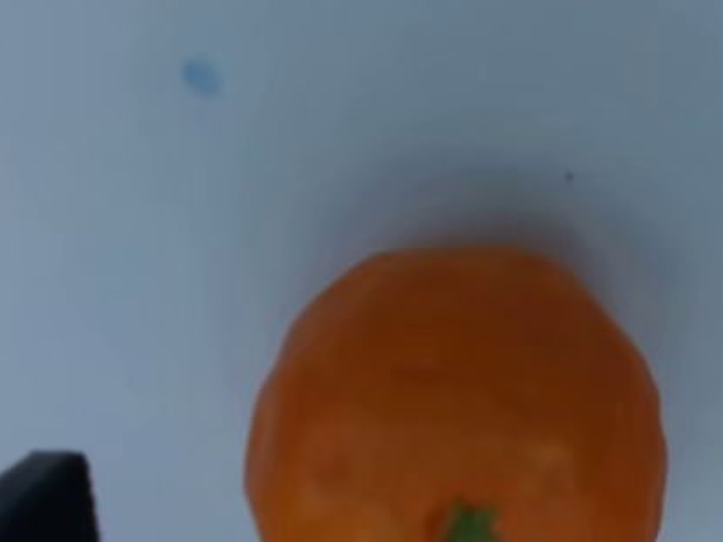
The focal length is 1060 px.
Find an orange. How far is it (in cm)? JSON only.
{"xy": [454, 458], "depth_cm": 16.0}
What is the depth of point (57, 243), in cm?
20.2
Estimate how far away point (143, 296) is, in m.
0.204
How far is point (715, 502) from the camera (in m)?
0.218
